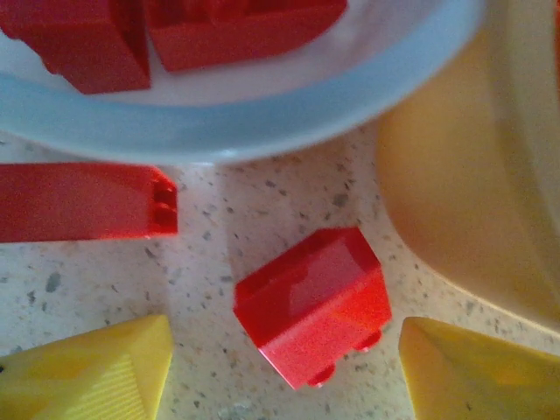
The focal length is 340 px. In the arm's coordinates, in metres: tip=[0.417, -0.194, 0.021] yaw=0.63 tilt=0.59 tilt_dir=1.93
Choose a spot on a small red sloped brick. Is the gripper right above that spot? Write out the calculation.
Small red sloped brick: at (311, 303)
Going straight down, the gripper lands at: (284, 334)
Error right in the image ~ 0.002 m
Error up in the image ~ 0.012 m
Image right, in the arm's axes = (cos(yaw), sin(yaw)) = (cos(0.63), sin(0.63)) = (0.808, 0.589)
Image up, in the arm's axes = (-sin(yaw), cos(yaw)) = (-0.589, 0.808)
Move = error right * image right + error up * image up = 0.002 * (0.808, 0.589) + 0.012 * (-0.589, 0.808) = (-0.005, 0.011) m
New position = tip + move = (0.417, -0.194) + (-0.005, 0.011) = (0.412, -0.183) m
Length of the move = sqrt((-0.005)**2 + 0.011**2) = 0.012 m
Lined up (within 0.02 m)? 0.012 < 0.02, so yes
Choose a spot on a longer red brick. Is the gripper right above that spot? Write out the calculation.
Longer red brick: at (84, 200)
Going straight down, the gripper lands at: (284, 334)
Error right in the image ~ -0.044 m
Error up in the image ~ 0.032 m
Image right, in the arm's axes = (cos(yaw), sin(yaw)) = (cos(0.63), sin(0.63)) = (0.808, 0.589)
Image up, in the arm's axes = (-sin(yaw), cos(yaw)) = (-0.589, 0.808)
Move = error right * image right + error up * image up = -0.044 * (0.808, 0.589) + 0.032 * (-0.589, 0.808) = (-0.054, 0.000) m
New position = tip + move = (0.417, -0.194) + (-0.054, 0.000) = (0.363, -0.194) m
Length of the move = sqrt((-0.054)**2 + 0.000**2) = 0.054 m
Lined up (within 0.02 m)? 0.054 >= 0.02, so no
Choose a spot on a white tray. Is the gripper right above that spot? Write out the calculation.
White tray: at (220, 130)
Going straight down, the gripper lands at: (284, 334)
Error right in the image ~ -0.018 m
Error up in the image ~ 0.037 m
Image right, in the arm's axes = (cos(yaw), sin(yaw)) = (cos(0.63), sin(0.63)) = (0.808, 0.589)
Image up, in the arm's axes = (-sin(yaw), cos(yaw)) = (-0.589, 0.808)
Move = error right * image right + error up * image up = -0.018 * (0.808, 0.589) + 0.037 * (-0.589, 0.808) = (-0.036, 0.019) m
New position = tip + move = (0.417, -0.194) + (-0.036, 0.019) = (0.381, -0.175) m
Length of the move = sqrt((-0.036)**2 + 0.019**2) = 0.041 m
Lined up (within 0.02 m)? 0.041 >= 0.02, so no
